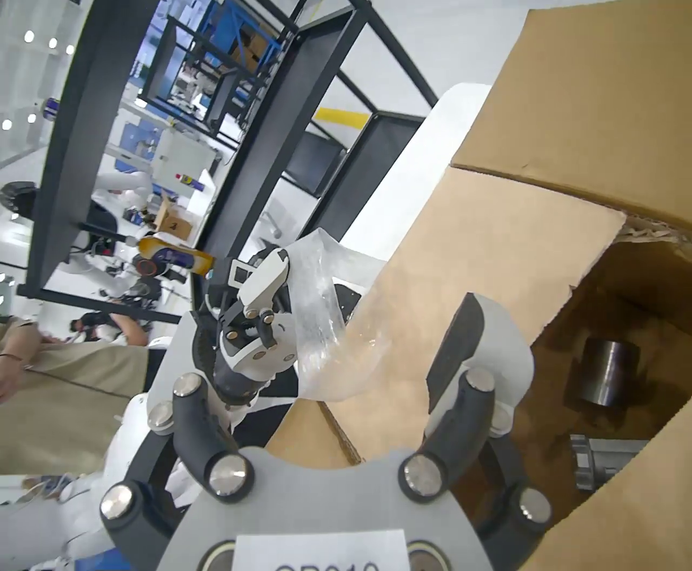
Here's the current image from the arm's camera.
> Looking at this photo, what's the depth of the dark cylinder at pixel (611, 373)? Round it.
19 centimeters
> Okay, the surface at (517, 490) versus the surface at (539, 53): which one's closer to the camera?
the surface at (517, 490)
> From where this photo was taken, how far away is the surface at (512, 19)? Round it.
102 centimeters
> Give me the depth of the surface at (438, 73). Round it.
124 centimeters
> Length of the straight line joining the dark cylinder at pixel (611, 373) and the surface at (517, 490)? Round it.
20 centimeters
